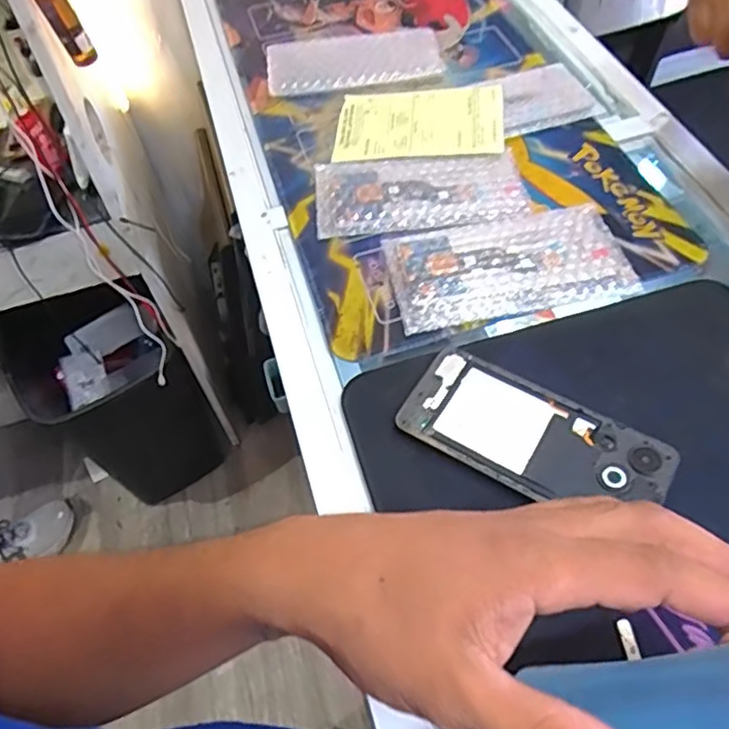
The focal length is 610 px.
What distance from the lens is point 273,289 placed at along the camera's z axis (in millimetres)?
480

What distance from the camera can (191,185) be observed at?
1432mm

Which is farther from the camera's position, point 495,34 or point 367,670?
point 495,34

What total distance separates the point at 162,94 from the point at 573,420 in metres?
1.177

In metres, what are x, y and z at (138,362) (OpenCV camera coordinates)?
(-0.510, -0.005, 1.384)

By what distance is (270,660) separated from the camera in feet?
4.374

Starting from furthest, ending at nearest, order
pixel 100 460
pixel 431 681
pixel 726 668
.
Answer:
pixel 100 460 → pixel 726 668 → pixel 431 681

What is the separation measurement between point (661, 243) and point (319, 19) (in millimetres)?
463

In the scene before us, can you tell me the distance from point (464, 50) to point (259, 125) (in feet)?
0.753

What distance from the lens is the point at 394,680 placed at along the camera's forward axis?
0.678ft

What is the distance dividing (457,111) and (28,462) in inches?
56.43

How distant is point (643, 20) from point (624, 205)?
792mm

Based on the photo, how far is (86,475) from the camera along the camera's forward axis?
1.580 m

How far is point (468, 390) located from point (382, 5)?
17.91 inches

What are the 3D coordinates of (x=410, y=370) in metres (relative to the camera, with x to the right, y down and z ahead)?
(0.032, 0.004, 0.425)

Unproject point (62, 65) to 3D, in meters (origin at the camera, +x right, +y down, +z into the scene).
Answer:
(-0.428, -0.423, 0.870)

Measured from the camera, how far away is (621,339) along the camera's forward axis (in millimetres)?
431

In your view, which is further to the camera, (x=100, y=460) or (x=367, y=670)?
(x=100, y=460)

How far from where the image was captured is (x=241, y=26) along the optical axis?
27.45 inches

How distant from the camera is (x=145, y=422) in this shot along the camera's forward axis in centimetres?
155.1

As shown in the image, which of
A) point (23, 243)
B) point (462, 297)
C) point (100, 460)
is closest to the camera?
point (462, 297)

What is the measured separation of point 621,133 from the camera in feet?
1.814

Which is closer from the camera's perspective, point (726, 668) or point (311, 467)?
point (726, 668)
